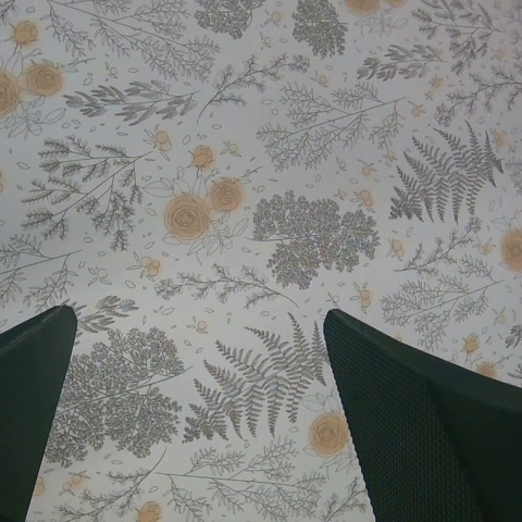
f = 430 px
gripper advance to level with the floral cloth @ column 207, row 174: 8.5 in.
